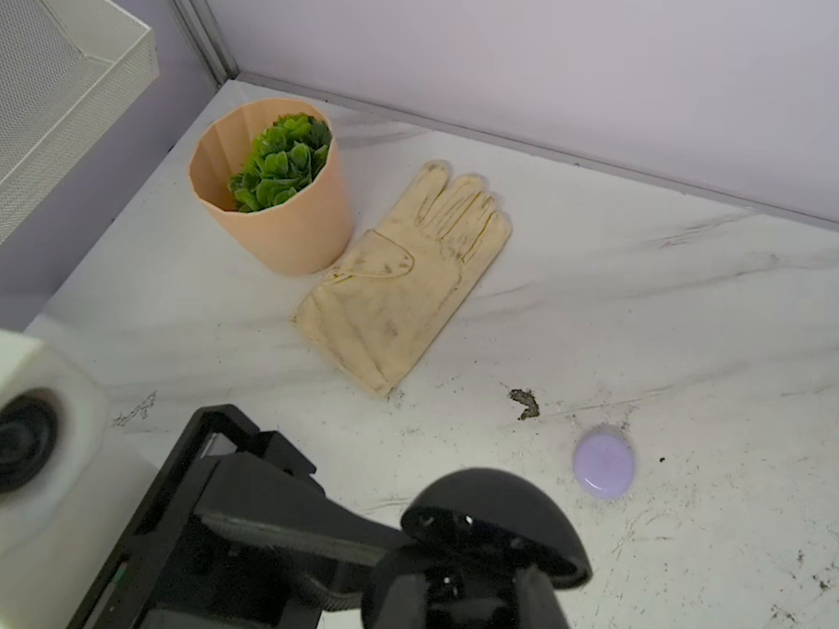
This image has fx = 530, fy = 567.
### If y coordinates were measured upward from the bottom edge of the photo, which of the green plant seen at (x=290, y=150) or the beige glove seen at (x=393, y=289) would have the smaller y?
The beige glove

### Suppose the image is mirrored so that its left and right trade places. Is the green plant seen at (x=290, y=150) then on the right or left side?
Right

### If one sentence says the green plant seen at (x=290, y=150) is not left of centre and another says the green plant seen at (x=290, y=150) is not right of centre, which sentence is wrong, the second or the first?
The first

